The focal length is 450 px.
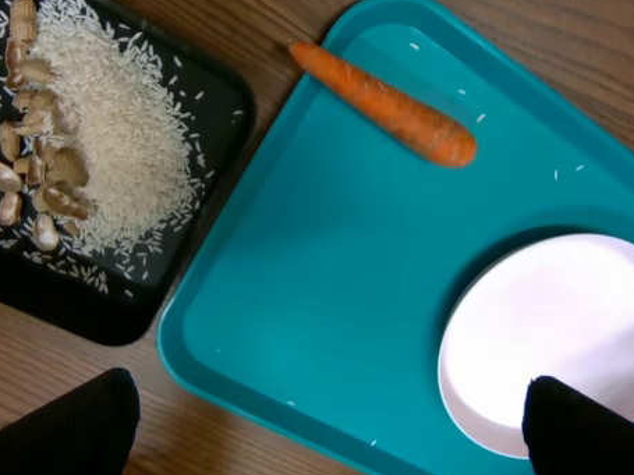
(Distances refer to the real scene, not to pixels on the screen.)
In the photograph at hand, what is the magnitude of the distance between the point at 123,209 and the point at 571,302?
327mm

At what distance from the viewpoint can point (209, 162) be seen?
29.1 centimetres

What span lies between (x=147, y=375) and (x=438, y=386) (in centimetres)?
22.1

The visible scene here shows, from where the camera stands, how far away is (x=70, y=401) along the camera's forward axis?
0.252 feet

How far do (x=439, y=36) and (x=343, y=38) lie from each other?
0.195 ft

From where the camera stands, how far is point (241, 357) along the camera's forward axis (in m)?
0.335

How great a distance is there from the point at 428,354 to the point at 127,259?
0.227m

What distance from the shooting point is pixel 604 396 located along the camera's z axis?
36.1cm

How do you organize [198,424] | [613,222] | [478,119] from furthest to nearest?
[198,424] > [613,222] > [478,119]

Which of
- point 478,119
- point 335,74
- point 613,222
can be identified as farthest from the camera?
point 613,222

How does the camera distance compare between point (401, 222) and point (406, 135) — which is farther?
point (401, 222)

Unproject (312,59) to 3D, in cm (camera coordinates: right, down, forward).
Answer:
(-0.2, -10.0, 25.3)

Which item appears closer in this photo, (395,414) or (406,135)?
(406,135)

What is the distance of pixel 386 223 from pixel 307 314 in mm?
87

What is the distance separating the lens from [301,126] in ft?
0.944

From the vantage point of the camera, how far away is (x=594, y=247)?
318mm

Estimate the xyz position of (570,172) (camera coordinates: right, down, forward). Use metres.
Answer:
(0.176, -0.045, 0.306)

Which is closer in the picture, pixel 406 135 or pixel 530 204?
pixel 406 135

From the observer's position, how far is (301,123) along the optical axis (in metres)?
0.287

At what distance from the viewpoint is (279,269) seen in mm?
316

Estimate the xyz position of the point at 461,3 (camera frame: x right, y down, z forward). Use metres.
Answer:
(0.090, -0.145, 0.274)

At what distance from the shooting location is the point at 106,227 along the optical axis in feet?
0.982
